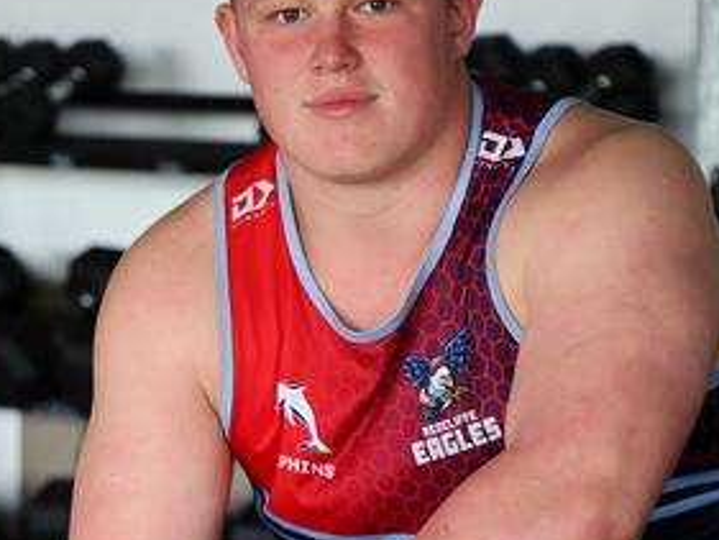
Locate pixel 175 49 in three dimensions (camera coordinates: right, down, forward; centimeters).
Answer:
(-31, -37, 387)

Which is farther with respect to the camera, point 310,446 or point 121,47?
point 121,47

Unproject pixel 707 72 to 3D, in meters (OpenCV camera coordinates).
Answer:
(0.47, -0.27, 3.14)

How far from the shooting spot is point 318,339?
170cm

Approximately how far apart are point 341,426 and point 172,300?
6.7 inches

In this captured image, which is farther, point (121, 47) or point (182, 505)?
point (121, 47)

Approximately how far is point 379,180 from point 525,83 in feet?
5.55

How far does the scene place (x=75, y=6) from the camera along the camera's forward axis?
13.0 feet

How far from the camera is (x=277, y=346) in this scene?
1.72 metres

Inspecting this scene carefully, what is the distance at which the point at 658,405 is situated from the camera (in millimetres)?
1530

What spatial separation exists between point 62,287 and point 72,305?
0.48 feet

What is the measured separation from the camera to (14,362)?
362 centimetres

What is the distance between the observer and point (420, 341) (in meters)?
1.68

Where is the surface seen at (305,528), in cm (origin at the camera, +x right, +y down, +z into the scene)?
(-4, 20, 176)

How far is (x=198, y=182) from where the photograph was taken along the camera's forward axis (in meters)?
3.84

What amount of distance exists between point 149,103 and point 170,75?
147 millimetres

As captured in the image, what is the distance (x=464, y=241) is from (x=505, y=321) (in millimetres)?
66

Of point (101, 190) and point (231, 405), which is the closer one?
point (231, 405)

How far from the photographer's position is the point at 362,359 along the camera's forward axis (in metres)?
1.69

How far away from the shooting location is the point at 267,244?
1.75 metres

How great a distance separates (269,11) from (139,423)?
338 mm
